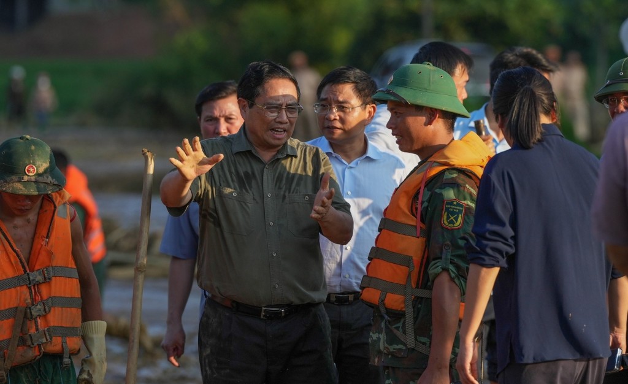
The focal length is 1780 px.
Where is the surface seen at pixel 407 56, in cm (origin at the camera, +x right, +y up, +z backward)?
(181, 263, -3447)

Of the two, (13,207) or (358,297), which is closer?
(13,207)

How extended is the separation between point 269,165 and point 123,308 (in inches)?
502

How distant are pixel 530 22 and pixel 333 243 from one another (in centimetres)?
4112

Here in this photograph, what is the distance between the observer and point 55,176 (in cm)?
826

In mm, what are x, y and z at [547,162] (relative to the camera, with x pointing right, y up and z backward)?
(920, 117, -7012)

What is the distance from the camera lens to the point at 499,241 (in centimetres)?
688

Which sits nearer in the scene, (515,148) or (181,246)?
(515,148)

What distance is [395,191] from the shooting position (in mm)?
8000

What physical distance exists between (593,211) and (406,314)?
86.6 inches

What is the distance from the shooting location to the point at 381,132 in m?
10.6

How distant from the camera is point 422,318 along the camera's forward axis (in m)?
7.64

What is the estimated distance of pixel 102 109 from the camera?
68812mm

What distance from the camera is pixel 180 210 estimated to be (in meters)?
8.14

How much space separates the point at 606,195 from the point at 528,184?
1.53 m

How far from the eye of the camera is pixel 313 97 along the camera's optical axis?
39.3 metres

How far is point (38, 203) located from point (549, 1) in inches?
1781

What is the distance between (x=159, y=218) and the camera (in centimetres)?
3117

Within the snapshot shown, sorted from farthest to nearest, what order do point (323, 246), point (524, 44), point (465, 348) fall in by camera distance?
1. point (524, 44)
2. point (323, 246)
3. point (465, 348)

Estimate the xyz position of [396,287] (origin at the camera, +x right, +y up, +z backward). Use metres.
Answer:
(0.36, -0.41, -7.72)

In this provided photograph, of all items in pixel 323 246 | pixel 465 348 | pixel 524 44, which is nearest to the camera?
pixel 465 348

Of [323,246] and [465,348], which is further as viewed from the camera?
[323,246]

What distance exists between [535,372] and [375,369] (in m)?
2.83
